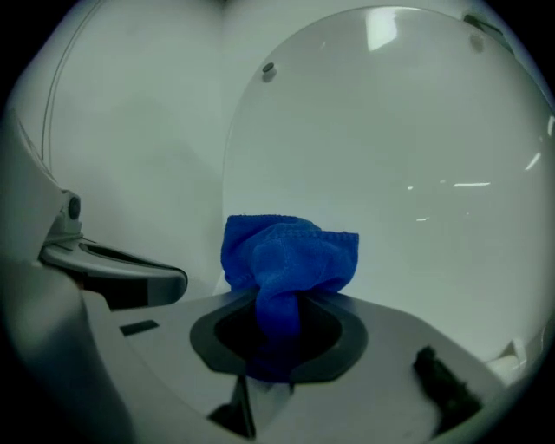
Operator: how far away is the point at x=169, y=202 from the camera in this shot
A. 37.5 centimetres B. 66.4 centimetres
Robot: A
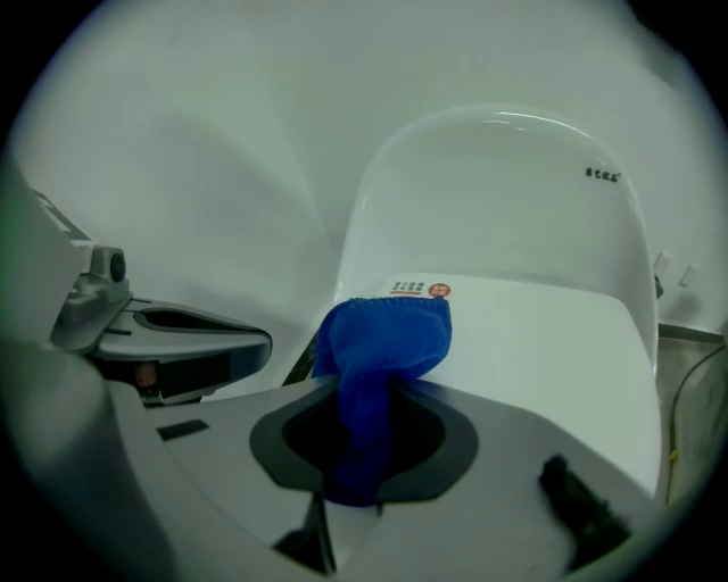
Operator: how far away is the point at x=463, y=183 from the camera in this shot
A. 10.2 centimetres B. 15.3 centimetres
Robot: B
